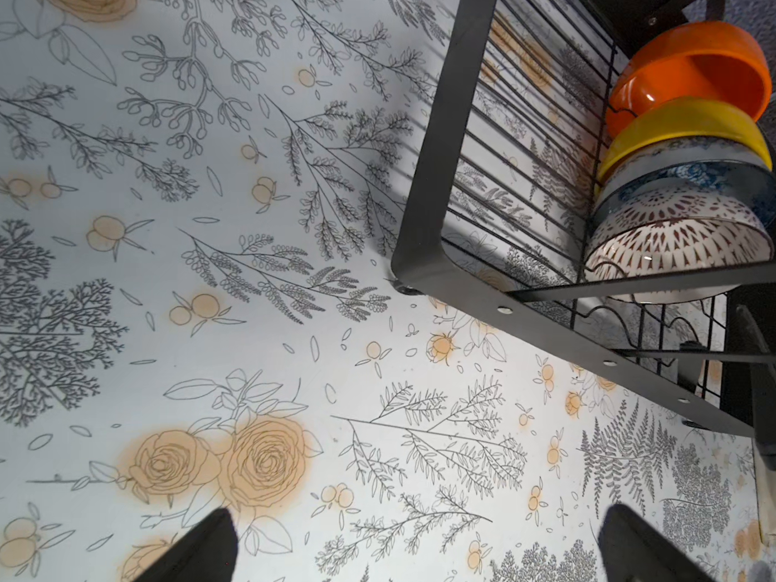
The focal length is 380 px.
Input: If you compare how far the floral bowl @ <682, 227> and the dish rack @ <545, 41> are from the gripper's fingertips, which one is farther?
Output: dish rack
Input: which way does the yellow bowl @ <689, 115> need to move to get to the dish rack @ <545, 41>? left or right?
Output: left
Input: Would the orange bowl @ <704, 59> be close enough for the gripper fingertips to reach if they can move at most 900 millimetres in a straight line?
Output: yes
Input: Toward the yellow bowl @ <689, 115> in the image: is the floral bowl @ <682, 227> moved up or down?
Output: up
